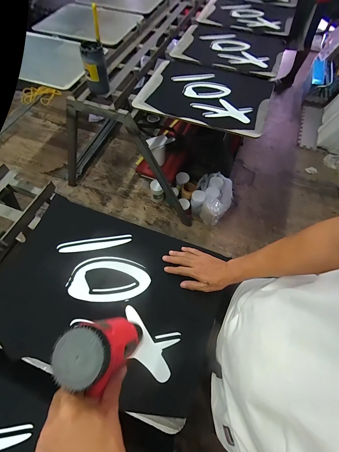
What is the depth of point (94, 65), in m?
0.922
